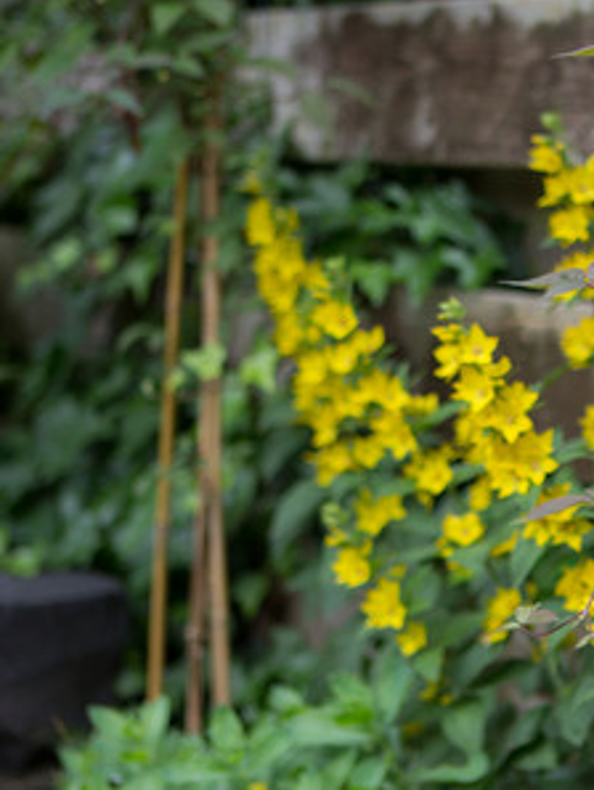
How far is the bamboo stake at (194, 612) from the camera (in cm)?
336.6
